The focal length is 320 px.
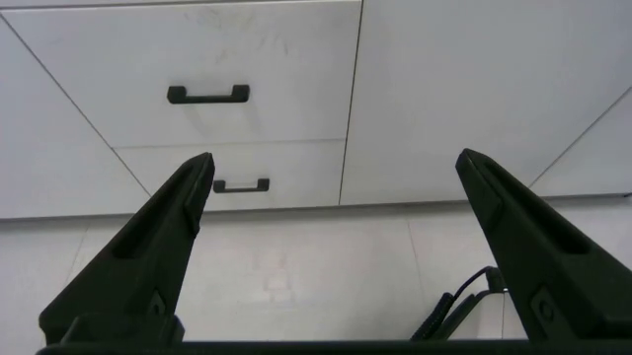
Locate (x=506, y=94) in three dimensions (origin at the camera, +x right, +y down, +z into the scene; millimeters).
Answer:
(271, -120, 445)

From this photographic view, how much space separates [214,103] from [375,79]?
209mm

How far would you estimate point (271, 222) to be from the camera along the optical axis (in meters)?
0.773

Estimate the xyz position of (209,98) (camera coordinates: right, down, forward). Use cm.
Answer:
(-12.9, -10.4, 40.7)

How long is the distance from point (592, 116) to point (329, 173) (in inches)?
16.66

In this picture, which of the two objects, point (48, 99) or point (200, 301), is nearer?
point (48, 99)

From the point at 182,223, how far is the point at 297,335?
612 mm

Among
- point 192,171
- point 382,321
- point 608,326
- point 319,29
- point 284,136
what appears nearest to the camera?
point 608,326

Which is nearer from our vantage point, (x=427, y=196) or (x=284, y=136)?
(x=284, y=136)

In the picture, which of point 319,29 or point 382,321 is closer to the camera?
point 319,29

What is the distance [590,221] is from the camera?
2.542 ft

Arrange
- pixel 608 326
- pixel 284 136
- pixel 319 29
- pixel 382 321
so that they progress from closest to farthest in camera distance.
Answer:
pixel 608 326 < pixel 319 29 < pixel 284 136 < pixel 382 321

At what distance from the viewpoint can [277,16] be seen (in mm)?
343

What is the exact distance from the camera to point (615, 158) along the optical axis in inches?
23.37

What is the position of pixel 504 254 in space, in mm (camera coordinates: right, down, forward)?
(60, 23, 99)

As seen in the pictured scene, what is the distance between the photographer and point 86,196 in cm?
62.2

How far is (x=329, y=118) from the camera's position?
0.468 metres

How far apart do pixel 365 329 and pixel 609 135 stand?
0.555 m

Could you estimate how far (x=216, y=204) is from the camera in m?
0.648

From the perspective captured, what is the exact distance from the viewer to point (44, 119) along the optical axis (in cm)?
45.7

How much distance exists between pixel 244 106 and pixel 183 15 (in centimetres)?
13.3

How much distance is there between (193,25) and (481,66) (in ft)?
1.150

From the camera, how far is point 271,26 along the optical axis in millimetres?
352
